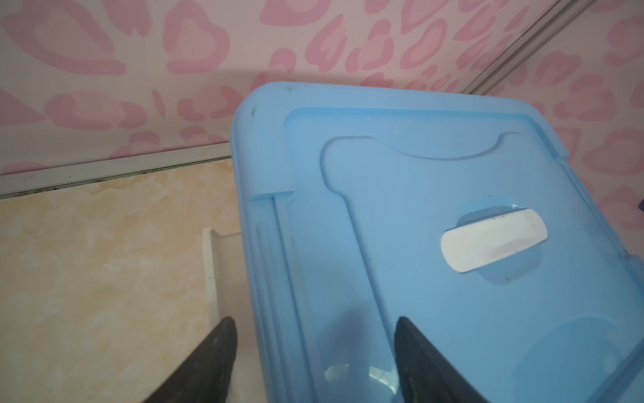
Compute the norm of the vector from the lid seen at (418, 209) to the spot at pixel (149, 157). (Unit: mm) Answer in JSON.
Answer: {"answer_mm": 314}
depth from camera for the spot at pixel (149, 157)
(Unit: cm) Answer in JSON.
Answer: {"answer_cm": 28.6}
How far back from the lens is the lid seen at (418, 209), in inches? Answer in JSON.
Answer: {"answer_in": 5.5}
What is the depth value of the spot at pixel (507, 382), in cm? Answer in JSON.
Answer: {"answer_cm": 11.7}
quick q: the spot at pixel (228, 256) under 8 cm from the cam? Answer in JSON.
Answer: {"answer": false}
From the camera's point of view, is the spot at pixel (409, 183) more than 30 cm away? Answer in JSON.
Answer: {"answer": false}
